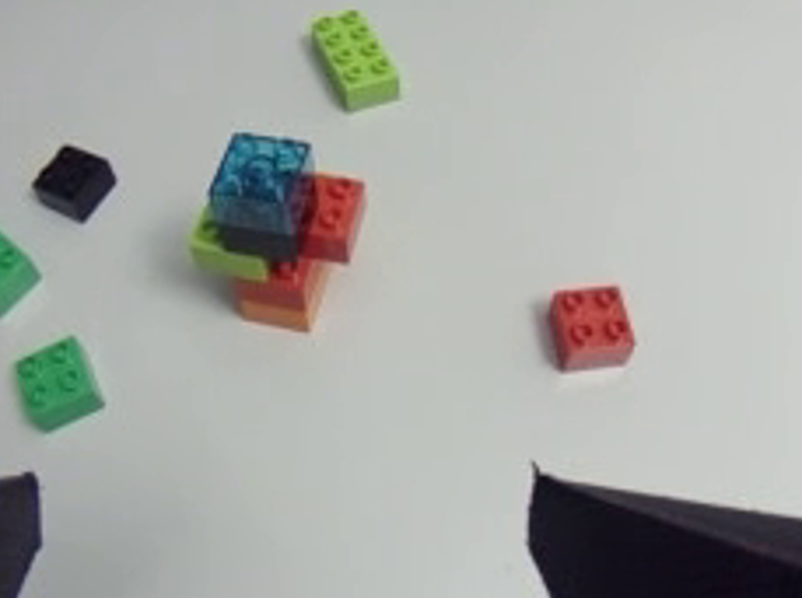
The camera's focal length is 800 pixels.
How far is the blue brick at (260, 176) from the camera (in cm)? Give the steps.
Actual size: about 3.4 cm
Opposite edges: (253, 228), (266, 137)
Size in the image = sqrt((266 - 253)^2 + (228 - 137)^2) = 92 px
Distance from the camera = focal length * actual size / size in the image = 800 * 3.4 / 92 = 29.6 cm
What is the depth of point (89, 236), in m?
0.407
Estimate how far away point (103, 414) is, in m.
0.353
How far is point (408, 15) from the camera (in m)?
0.475
